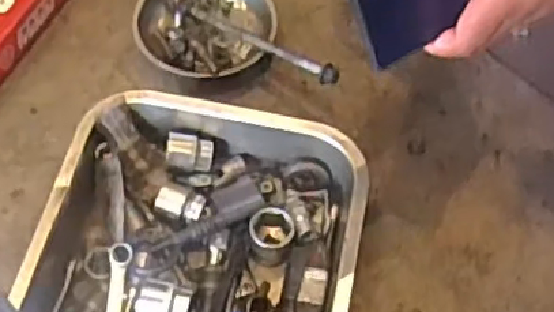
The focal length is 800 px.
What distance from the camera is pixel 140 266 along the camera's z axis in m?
0.704

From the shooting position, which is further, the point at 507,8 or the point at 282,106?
the point at 282,106

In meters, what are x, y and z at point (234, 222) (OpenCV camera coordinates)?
(-0.039, 0.061, 0.731)

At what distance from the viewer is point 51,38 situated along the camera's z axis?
2.898ft

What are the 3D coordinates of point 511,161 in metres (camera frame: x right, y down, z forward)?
(0.234, 0.006, 0.833)

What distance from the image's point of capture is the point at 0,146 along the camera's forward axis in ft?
2.634

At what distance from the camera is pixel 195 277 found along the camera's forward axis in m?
0.713

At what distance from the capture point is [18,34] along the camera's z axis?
0.848 meters

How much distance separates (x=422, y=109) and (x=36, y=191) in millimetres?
407

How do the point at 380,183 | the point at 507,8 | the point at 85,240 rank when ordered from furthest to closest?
the point at 380,183 > the point at 85,240 > the point at 507,8

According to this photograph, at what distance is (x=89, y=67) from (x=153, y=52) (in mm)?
73

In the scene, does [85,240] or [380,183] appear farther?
[380,183]

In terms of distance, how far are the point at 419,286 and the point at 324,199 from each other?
0.388 ft

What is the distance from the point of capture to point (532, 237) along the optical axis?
78.6 cm

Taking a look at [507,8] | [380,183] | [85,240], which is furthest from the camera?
[380,183]

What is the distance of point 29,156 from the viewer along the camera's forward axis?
0.797m

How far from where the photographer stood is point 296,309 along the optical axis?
68.8 centimetres

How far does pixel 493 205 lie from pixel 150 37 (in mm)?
391

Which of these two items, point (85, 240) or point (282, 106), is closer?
point (85, 240)

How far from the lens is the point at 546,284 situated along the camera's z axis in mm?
762

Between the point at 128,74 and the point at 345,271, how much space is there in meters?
0.338

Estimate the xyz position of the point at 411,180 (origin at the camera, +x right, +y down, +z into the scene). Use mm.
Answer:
(133, 25, 814)

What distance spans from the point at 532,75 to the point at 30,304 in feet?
2.074
